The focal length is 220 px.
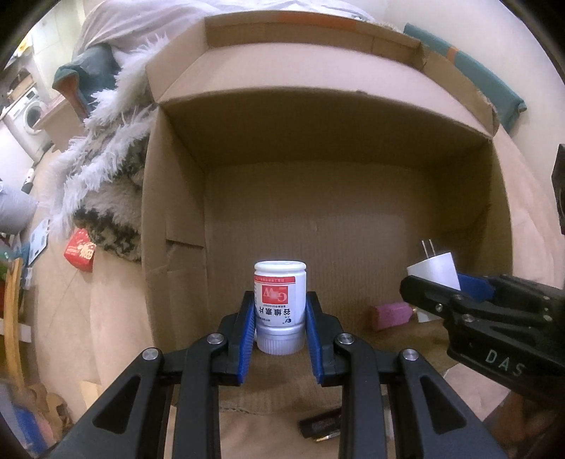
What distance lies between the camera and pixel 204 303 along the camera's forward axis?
0.594 ft

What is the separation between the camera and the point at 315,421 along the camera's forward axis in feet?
0.493

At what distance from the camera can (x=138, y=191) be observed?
16.8cm

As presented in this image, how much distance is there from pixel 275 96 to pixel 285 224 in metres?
0.118

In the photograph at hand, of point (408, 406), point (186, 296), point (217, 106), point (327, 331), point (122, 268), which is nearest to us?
point (408, 406)

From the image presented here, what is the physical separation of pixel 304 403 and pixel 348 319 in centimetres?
11.1

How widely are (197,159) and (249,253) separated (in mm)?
98

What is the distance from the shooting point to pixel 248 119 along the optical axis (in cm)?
12.9

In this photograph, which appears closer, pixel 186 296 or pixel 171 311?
pixel 171 311

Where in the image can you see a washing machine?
[30,113]

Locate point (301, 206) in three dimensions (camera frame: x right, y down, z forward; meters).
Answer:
(0.020, -0.032, 0.205)

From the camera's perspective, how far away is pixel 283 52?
145 millimetres

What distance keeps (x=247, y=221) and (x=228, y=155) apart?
64 mm

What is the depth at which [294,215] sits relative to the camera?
204 millimetres

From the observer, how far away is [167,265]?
11.6 centimetres

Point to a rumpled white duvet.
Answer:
(169,21)

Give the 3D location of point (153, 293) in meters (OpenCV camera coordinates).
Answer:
(-0.065, 0.028, 0.096)

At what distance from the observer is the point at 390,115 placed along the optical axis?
121mm

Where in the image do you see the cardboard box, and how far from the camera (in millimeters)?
[346, 117], 129 millimeters

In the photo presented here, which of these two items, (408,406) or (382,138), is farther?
(382,138)
